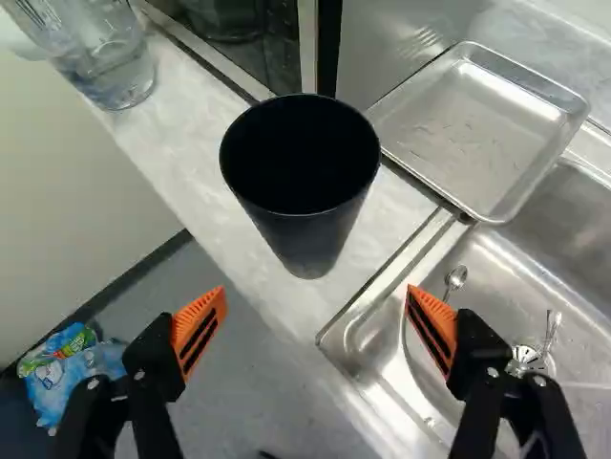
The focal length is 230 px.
[INFO] the spot at pixel (250, 231) depth from viewpoint: 284 mm.
[INFO] farther from camera (the spot at pixel (72, 428) vs the spot at pixel (130, 298)): The spot at pixel (130, 298).
[INFO] depth at the shallow metal tray at (468, 129): 347 mm.
